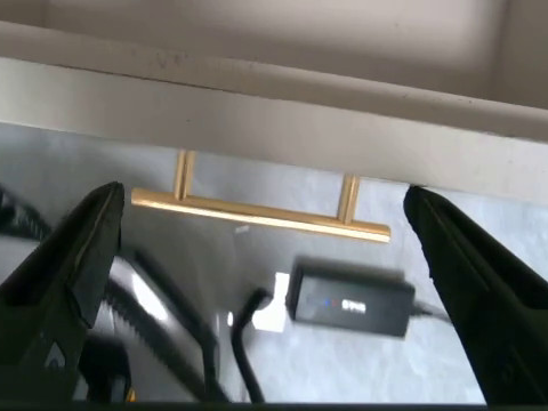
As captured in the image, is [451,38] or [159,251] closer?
[451,38]

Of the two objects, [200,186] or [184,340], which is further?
[200,186]

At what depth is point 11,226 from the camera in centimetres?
41.6

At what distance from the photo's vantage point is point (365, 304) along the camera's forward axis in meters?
0.698

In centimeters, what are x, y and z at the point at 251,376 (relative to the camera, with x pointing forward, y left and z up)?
(66.8, 4.1, -30.5)

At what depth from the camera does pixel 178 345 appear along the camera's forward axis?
433 mm

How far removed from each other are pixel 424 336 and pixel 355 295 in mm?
177

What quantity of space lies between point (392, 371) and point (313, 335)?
17.5cm

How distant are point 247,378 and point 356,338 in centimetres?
22.3

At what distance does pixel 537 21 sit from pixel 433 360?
0.669 metres

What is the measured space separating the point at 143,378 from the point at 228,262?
0.949ft

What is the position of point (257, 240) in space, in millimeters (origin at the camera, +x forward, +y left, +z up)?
(694, 32, -64)

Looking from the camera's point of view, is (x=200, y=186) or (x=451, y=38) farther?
(x=200, y=186)

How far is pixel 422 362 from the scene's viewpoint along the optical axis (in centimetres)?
75.6

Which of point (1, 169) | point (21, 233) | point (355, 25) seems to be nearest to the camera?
point (355, 25)

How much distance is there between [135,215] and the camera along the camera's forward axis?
660 millimetres

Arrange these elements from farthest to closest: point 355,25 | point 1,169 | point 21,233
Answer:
point 1,169 > point 21,233 > point 355,25

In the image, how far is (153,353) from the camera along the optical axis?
0.419 metres

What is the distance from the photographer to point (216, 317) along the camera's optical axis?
27.76 inches

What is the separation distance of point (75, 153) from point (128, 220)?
15.0 centimetres

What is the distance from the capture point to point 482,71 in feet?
0.944

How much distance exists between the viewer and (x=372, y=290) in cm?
69.4

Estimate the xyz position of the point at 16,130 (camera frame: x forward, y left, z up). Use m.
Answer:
(0.618, 0.454, 0.132)
